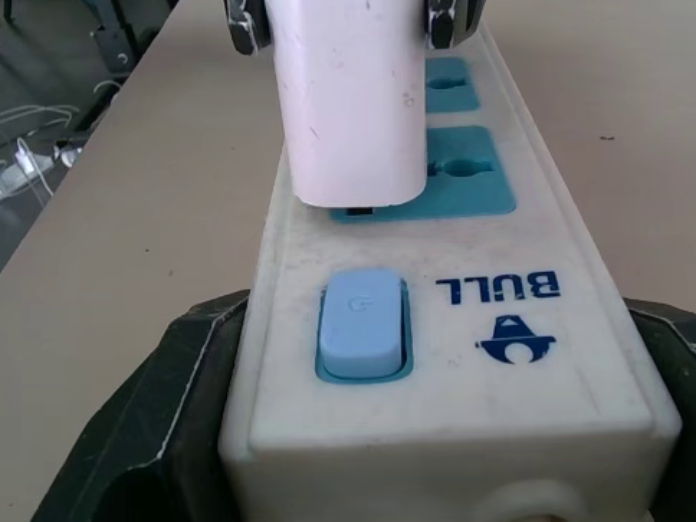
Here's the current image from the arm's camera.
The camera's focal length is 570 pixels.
Along the camera's viewing axis, pixel <268, 475> is 6.7 cm out.
Pixel <363, 26> and pixel <85, 183> differ in depth, and the closer of them is pixel <363, 26>.
From the viewpoint of this photo, pixel <598, 344> is 7.1 cm away.
Pixel <229, 498> is at a depth of 6.9 cm.
From pixel <363, 26> to pixel <187, 380> it is 5.0 cm.
Measured from the camera, the farther of pixel <16, 261> and pixel <187, 380> is pixel <16, 261>.
